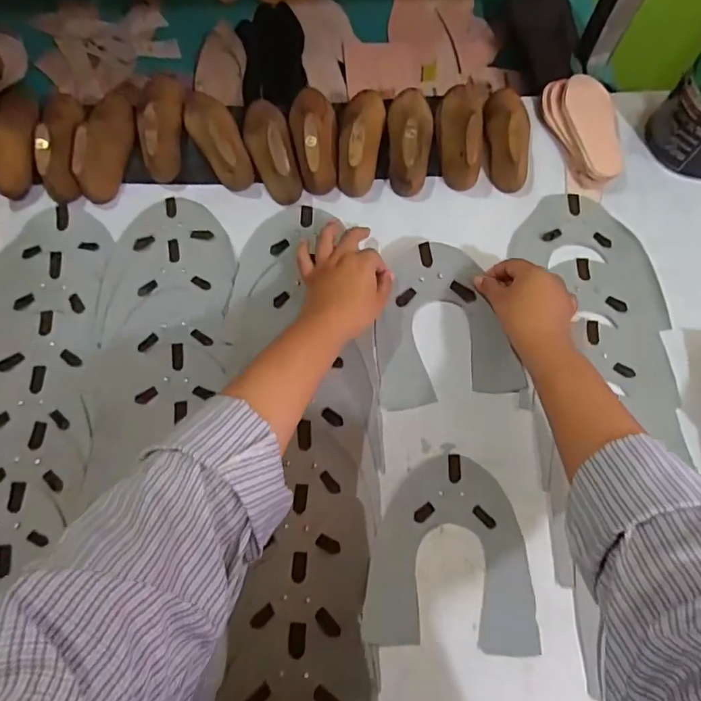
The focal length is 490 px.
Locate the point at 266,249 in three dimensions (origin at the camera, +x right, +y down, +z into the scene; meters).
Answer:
(-0.091, -0.110, 0.533)

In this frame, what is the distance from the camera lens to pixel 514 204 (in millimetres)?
542

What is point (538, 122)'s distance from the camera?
567mm

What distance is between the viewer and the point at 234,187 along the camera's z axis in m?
0.552

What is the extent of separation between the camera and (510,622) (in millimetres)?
429

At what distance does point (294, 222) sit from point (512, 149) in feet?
0.805

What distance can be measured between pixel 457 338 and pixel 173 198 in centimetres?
35.3

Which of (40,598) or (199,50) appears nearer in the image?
(40,598)

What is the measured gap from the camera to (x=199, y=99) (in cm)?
56.6

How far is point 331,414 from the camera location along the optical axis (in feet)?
1.568

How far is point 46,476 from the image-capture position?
47.1 cm

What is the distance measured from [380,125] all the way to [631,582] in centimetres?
49.2

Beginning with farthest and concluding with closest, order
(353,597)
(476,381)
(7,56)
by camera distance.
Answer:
(7,56) > (476,381) > (353,597)

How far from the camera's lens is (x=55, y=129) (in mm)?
521

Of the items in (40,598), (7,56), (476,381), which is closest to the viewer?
(40,598)

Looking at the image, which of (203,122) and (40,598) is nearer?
(40,598)

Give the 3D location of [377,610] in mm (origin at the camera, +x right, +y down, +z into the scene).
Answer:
(24, 226, 432)

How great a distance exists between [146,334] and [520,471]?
39.5 centimetres

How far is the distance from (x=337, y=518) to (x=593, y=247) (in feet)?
1.271

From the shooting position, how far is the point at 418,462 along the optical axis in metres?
0.467

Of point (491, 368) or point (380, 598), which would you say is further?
point (491, 368)

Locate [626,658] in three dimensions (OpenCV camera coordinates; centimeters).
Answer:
(15.6, 17.4, 28.0)

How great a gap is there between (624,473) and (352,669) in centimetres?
27.6
